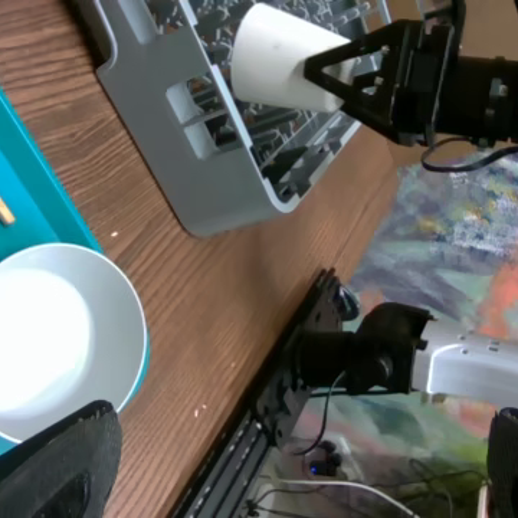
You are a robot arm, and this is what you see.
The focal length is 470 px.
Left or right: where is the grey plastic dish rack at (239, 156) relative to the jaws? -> left
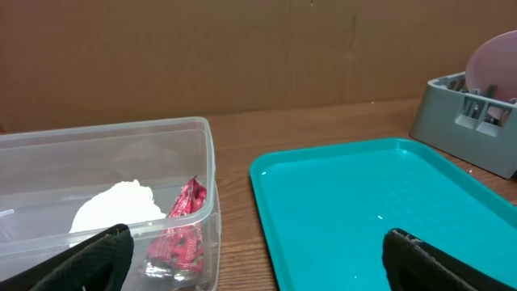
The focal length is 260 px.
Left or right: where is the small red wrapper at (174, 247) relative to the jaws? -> left
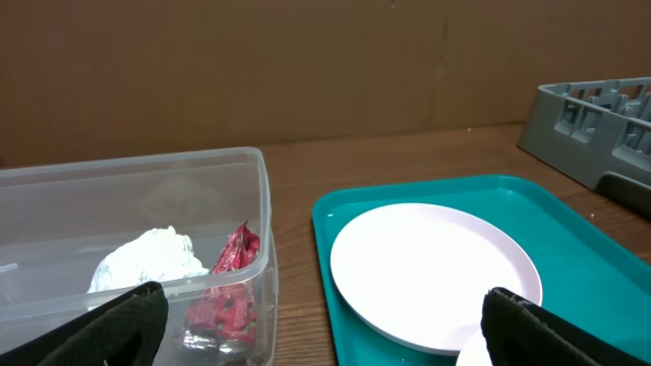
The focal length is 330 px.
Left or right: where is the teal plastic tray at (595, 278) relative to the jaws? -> right
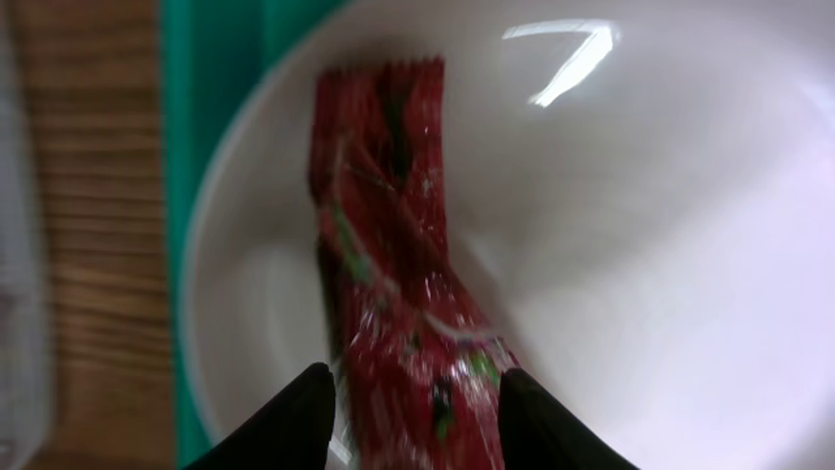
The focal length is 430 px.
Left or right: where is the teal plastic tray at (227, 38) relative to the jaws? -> left
